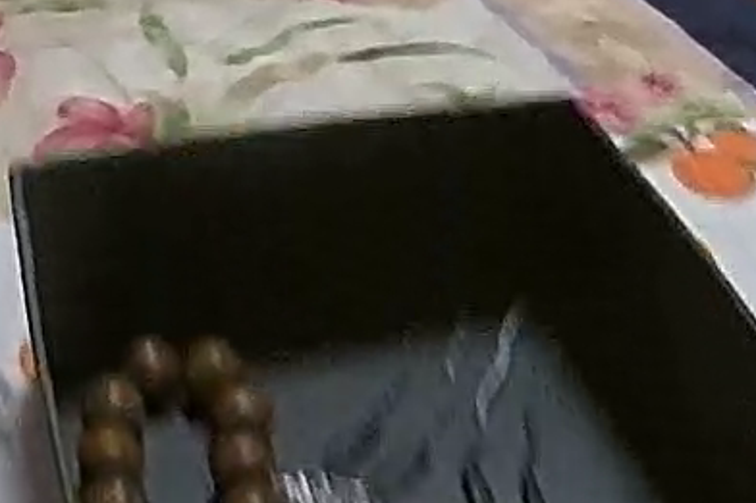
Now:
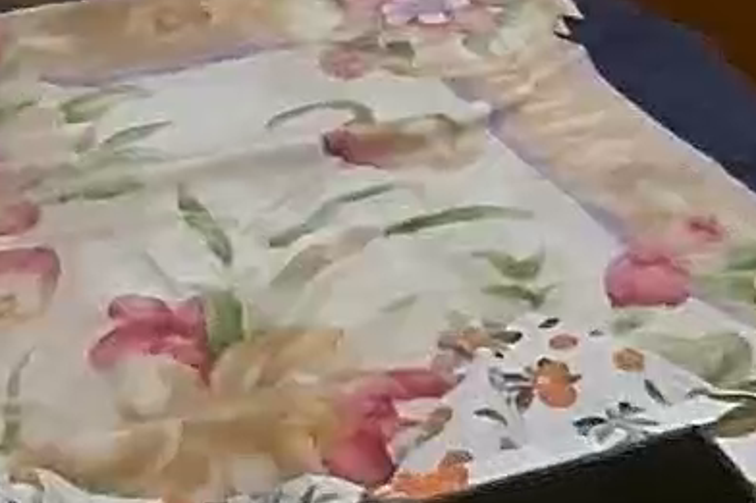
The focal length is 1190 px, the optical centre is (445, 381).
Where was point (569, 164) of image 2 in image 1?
[534, 14]
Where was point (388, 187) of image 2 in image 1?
[349, 19]
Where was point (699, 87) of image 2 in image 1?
out of view
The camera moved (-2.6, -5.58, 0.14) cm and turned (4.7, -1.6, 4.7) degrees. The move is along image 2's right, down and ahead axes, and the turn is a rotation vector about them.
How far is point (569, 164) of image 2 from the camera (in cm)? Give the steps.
In image 1: (534, 14)
Lens distortion: too large to triangulate
Depth by eye ≈ 105.6 cm
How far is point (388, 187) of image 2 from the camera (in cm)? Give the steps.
In image 1: (349, 19)
Lens distortion: too large to triangulate
Depth by eye ≈ 100.2 cm
